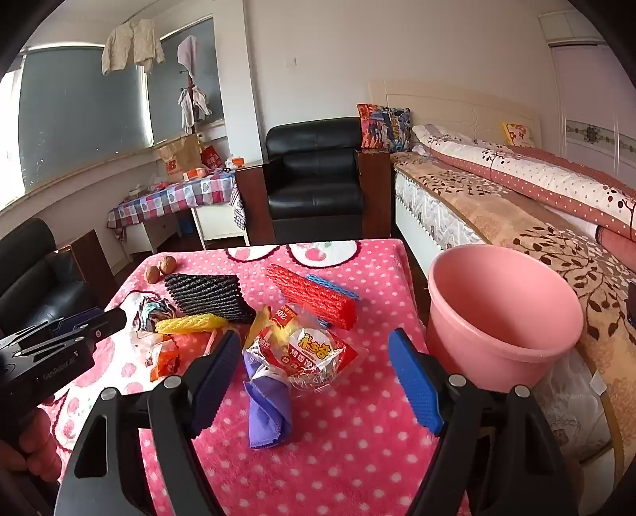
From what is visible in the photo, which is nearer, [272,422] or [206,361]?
[206,361]

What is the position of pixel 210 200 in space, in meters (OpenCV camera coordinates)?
(-0.692, -0.451, 1.453)

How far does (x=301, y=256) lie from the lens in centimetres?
39.8

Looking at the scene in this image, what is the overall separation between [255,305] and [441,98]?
209.4 centimetres

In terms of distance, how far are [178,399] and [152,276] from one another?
41.5 centimetres

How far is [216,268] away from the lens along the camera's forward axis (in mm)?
409

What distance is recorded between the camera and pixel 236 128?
5.662 feet

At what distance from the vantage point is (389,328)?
0.808 ft

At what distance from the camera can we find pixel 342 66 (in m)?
1.45

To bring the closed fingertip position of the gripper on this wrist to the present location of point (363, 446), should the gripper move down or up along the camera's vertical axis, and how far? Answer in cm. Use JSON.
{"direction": "down", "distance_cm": 9.6}

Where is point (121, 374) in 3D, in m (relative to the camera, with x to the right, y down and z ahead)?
(-0.244, 0.131, 0.213)

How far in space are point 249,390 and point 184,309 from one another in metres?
0.16

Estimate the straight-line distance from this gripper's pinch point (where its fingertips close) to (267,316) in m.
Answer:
0.15

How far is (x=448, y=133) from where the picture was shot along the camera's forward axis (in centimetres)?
121.9

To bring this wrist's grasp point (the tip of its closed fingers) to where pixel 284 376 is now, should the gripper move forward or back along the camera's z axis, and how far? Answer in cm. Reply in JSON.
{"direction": "forward", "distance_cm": 5.7}

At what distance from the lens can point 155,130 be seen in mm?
1822

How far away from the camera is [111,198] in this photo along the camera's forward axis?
1502 millimetres

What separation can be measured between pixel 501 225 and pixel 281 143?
1.69 metres

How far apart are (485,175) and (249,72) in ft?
6.16

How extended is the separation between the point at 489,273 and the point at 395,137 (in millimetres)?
1553

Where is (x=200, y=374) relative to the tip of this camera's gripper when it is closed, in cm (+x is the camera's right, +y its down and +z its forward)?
(-4.3, 0.2, -5.3)

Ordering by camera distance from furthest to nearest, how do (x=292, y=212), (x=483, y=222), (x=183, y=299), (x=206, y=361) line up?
1. (x=292, y=212)
2. (x=483, y=222)
3. (x=183, y=299)
4. (x=206, y=361)

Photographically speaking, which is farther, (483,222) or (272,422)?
(483,222)

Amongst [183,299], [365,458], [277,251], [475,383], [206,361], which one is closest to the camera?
[206,361]

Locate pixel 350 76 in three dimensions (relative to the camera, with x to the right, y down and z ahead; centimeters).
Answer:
(27.4, -153.8, 149.2)

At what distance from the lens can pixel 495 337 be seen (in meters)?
0.33

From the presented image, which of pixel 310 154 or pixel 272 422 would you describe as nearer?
pixel 272 422
